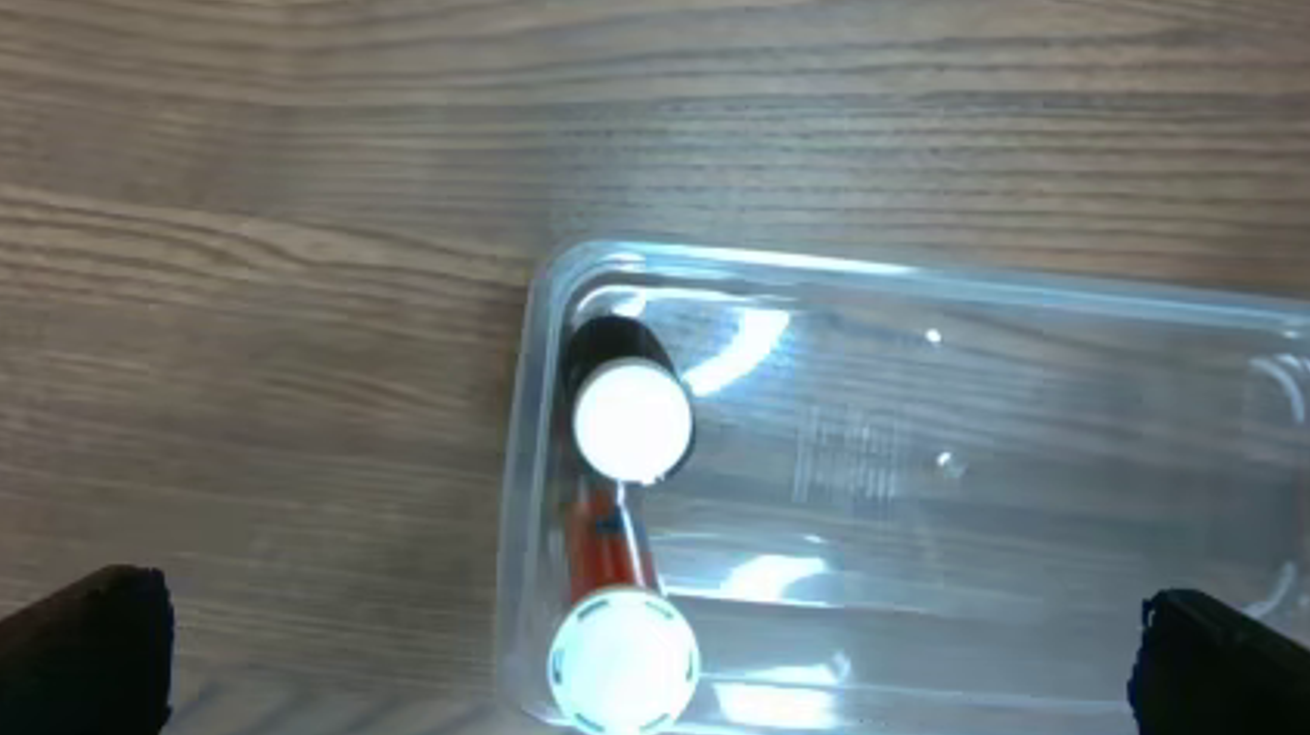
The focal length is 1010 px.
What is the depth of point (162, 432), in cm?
34.9
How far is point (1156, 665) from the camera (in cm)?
9.2
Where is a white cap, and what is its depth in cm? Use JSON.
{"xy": [622, 652], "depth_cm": 17.9}
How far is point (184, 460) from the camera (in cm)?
34.9
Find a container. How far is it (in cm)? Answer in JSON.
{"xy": [1007, 451], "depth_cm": 37.9}
